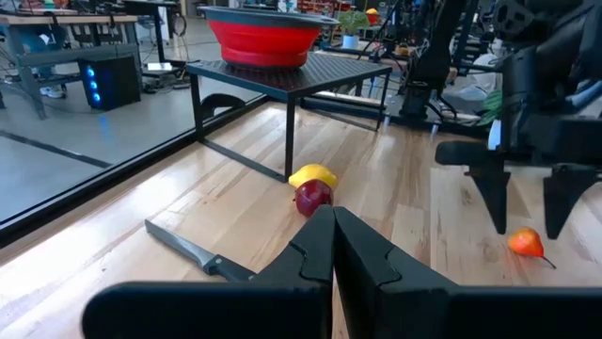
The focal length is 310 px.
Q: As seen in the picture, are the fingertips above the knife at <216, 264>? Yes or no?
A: Yes.
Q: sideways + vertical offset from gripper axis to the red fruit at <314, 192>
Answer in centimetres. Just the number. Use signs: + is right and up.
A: [0.3, -9.4]
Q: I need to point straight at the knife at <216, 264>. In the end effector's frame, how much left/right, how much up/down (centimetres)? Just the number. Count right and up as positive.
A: [-9.3, -12.7]
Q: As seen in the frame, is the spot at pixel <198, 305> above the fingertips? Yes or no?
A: No.
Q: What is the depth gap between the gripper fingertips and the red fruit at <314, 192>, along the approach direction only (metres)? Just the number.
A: 0.243
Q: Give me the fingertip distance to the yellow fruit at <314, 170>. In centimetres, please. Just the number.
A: 31.0
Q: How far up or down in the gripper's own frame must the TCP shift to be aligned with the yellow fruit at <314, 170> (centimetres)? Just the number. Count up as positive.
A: -8.6
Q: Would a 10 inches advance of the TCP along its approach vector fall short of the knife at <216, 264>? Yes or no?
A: No.
